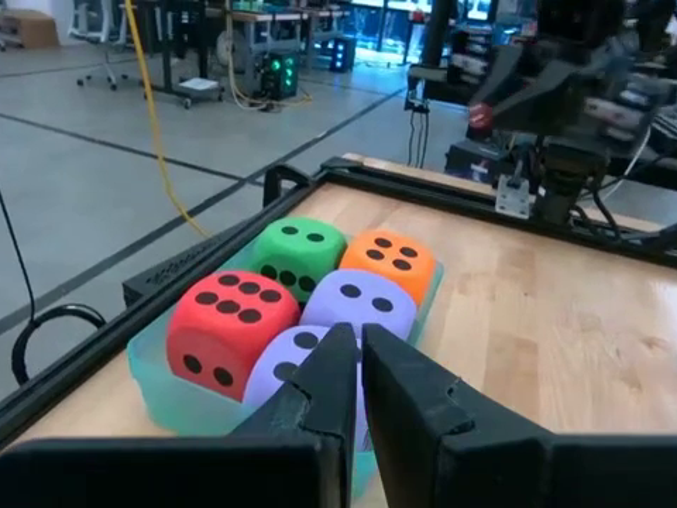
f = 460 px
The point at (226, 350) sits 0.302m from the camera.
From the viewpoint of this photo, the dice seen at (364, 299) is 0.353m away.
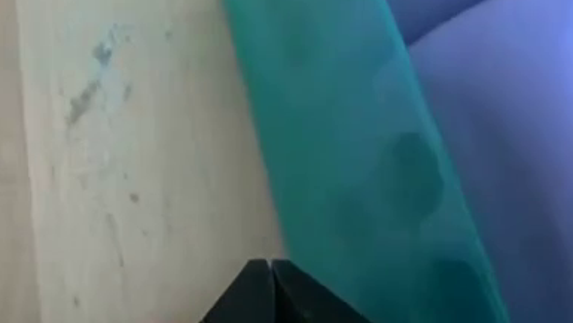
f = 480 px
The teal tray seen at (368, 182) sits 0.109m from the camera.
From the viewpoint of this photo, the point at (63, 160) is 0.126m away.
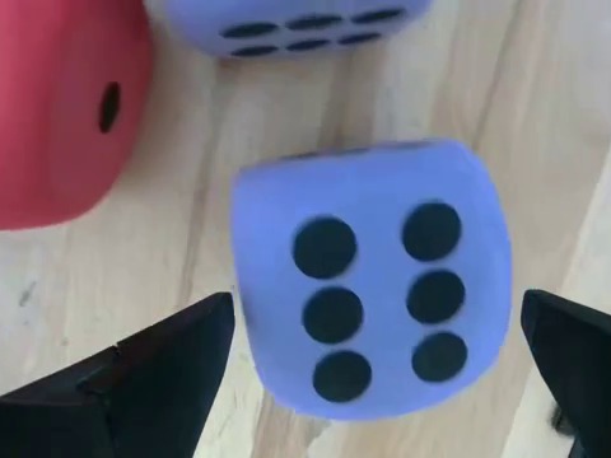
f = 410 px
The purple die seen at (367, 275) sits 0.099m from the camera.
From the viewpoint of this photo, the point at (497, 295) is 0.104m away.
